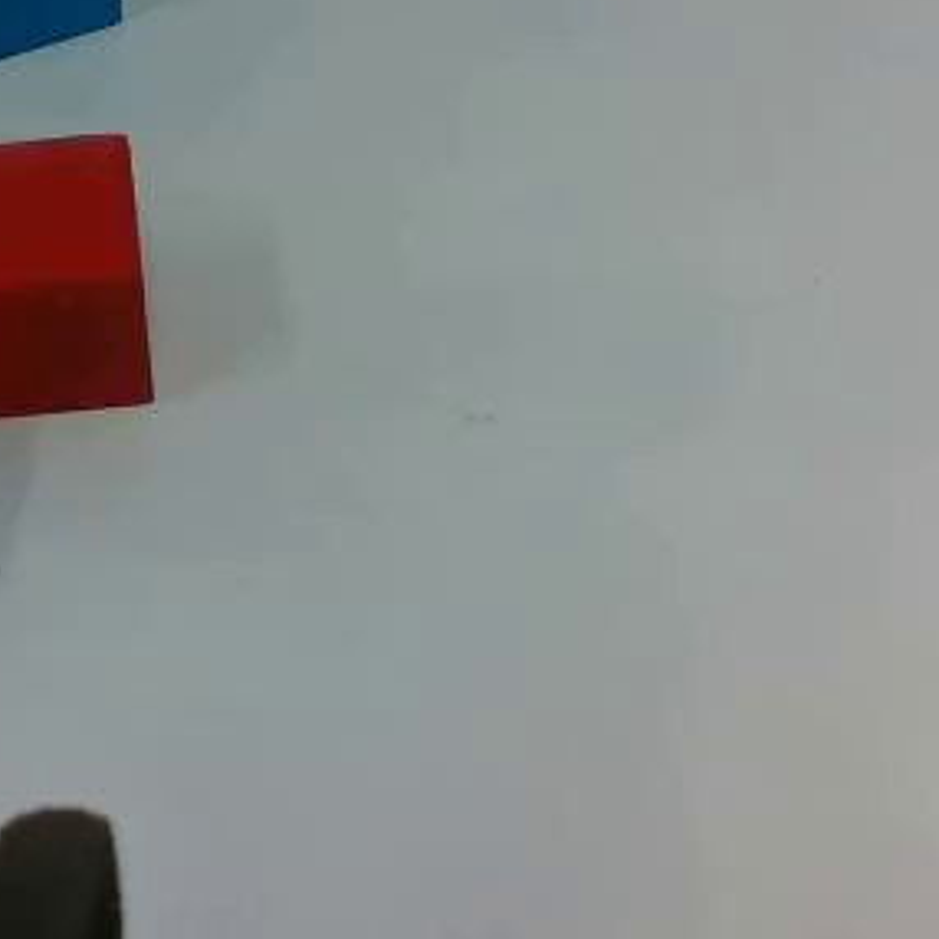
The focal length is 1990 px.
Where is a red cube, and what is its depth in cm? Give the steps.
Position in the image: (37, 218)
Edge pixels: (28, 143), (53, 411)
Size in the image = sqrt((53 - 28)^2 + (411 - 143)^2) = 269 px
Physical size ≈ 6.6 cm
Depth = focal length * physical size / size in the image = 1990 * 6.6 / 269 = 48.8 cm
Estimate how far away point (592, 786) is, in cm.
42.5
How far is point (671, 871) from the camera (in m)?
0.412
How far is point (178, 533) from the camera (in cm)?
47.2
